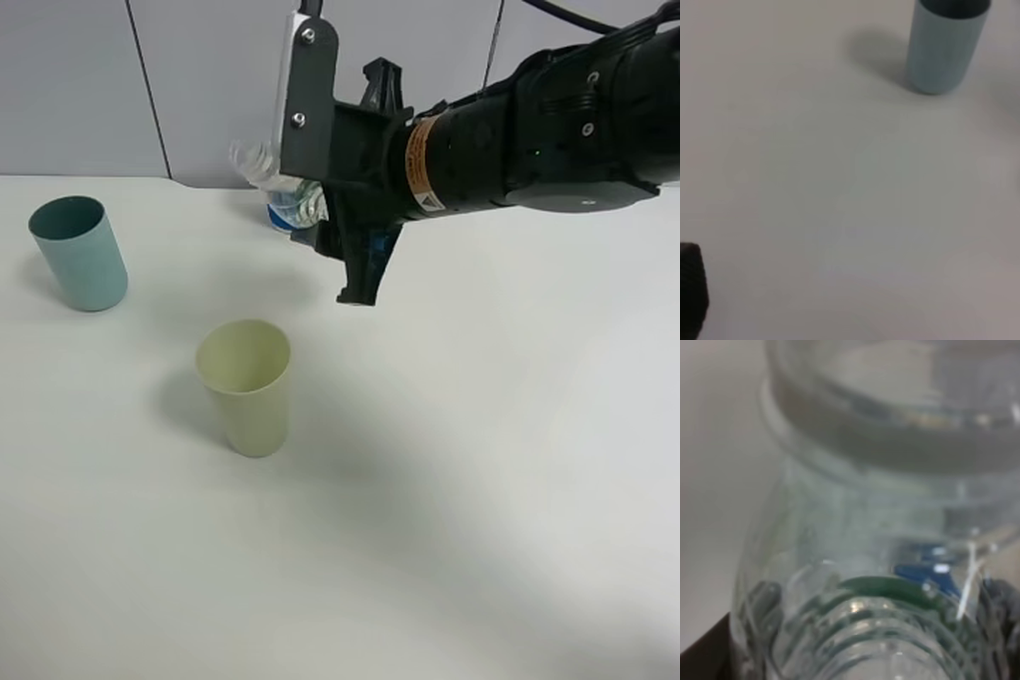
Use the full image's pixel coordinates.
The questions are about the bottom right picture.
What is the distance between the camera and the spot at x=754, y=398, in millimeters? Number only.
257
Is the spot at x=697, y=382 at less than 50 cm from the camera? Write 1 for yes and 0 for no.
1
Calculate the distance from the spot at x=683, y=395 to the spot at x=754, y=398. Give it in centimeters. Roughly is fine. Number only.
5
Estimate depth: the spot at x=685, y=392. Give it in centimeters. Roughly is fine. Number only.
23
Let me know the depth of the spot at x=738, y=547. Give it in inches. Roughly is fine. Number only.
9
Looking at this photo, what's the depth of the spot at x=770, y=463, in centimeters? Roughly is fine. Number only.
26
